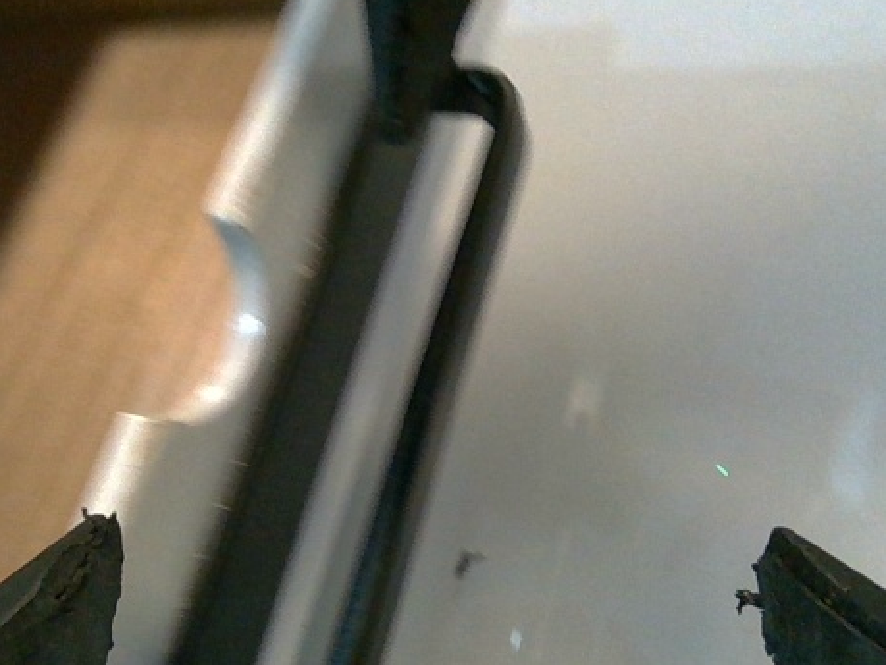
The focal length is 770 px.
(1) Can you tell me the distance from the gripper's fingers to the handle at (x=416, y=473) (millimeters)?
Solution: around 39 millimeters
